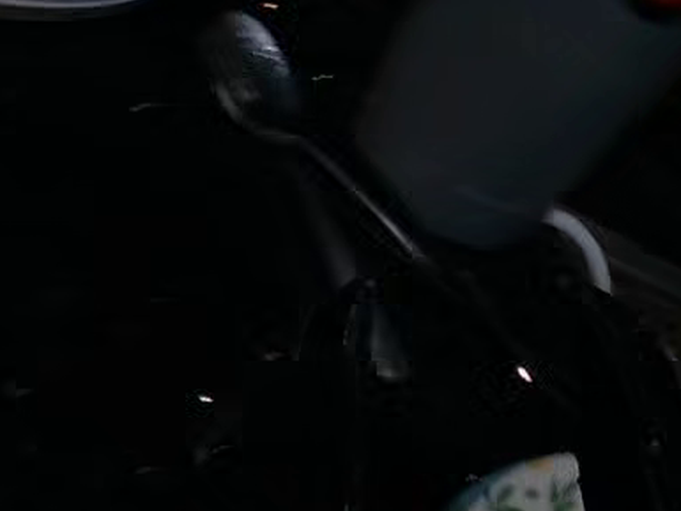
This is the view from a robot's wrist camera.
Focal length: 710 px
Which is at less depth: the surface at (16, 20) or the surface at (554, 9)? The surface at (554, 9) is in front.
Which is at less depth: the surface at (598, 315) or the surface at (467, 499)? The surface at (598, 315) is in front.
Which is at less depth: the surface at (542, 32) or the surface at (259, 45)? The surface at (542, 32) is in front.
